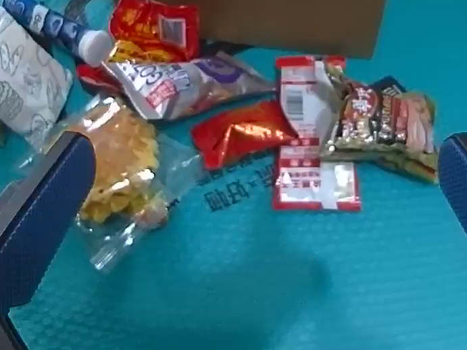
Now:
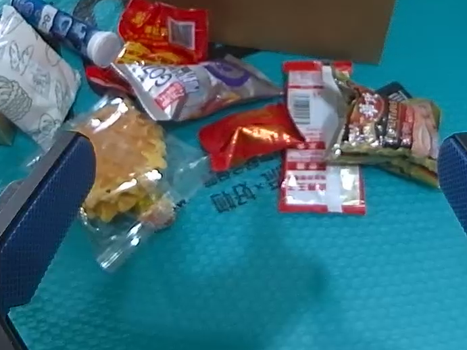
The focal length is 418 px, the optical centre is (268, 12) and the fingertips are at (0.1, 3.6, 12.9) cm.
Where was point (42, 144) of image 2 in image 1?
[34, 144]
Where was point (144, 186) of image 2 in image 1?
[136, 185]
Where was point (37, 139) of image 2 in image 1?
[29, 140]
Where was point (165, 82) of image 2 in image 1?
[156, 80]
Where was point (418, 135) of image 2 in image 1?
[413, 130]
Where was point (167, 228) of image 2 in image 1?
[160, 228]
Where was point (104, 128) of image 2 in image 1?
[96, 127]
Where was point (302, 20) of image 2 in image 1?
[293, 15]
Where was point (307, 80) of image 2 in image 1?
[299, 75]
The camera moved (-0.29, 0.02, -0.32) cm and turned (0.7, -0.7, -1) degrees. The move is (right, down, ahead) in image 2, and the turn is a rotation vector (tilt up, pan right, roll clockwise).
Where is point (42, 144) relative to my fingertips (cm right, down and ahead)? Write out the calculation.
Match in image 1: (34, 144)
Lens distortion: too large to triangulate
Depth ≈ 28.1 cm
Right of the camera ≈ -17.8 cm
Down from the camera ≈ 10.4 cm
Offset = (right, down, depth) - fingertips = (-17.8, 10.4, 28.1) - (0.1, 3.6, 12.9) = (-17.9, 6.8, 15.2) cm
Would closing now pinch that exact spot? no
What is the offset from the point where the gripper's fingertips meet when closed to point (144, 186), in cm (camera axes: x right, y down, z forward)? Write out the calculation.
Match in image 1: (136, 185)
Lens distortion: too large to triangulate
Depth ≈ 24.0 cm
Right of the camera ≈ -7.9 cm
Down from the camera ≈ 11.0 cm
Offset = (right, down, depth) - fingertips = (-7.9, 11.0, 24.0) - (0.1, 3.6, 12.9) = (-8.0, 7.4, 11.1) cm
Would closing now pinch that exact spot? no
